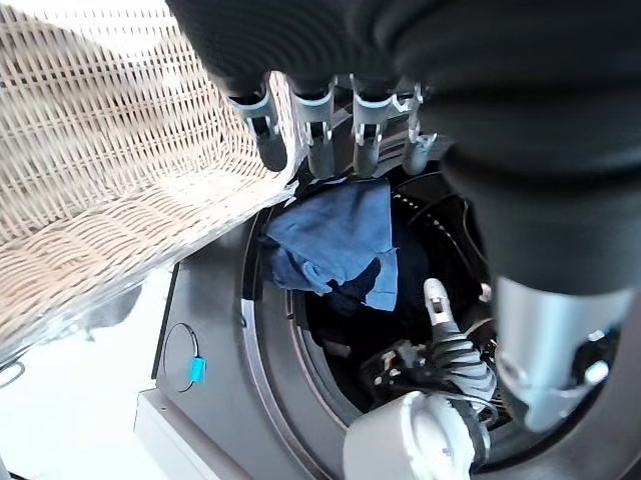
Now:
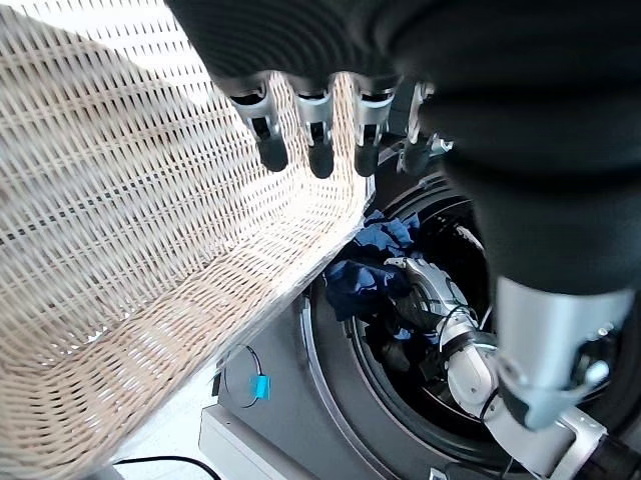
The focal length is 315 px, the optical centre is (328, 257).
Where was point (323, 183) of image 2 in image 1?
[246, 138]
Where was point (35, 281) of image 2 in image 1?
out of view
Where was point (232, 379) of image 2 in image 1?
[170, 362]
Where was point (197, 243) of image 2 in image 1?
[64, 184]
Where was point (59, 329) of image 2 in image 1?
out of view
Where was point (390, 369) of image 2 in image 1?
[329, 354]
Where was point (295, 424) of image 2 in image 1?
[229, 412]
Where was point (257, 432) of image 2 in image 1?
[192, 419]
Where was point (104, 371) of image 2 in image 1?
out of view
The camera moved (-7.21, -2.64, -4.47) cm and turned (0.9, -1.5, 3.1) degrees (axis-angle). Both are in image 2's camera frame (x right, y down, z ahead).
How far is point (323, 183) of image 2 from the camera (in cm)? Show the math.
Match in image 1: (246, 138)
Lens distortion: small
Corrected for the turn = (246, 138) rotated by (-0.9, 1.5, -3.1) degrees = (249, 149)
Shift in x = 249 - 323 = -74 px
Pixels from centre = 249 - 328 = -79 px
Depth = (focal length * move right - pixels from centre * move ahead) / shift = (315 * (-7.21) - (-79) * (-4.47)) / (-74) = (-2271.15 - 353.13) / (-74) = -2624.28 / (-74) = 35.5 cm
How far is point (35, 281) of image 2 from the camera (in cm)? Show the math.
Match in image 1: out of view, so can't triangulate
Estimated depth ~ 20.0 cm
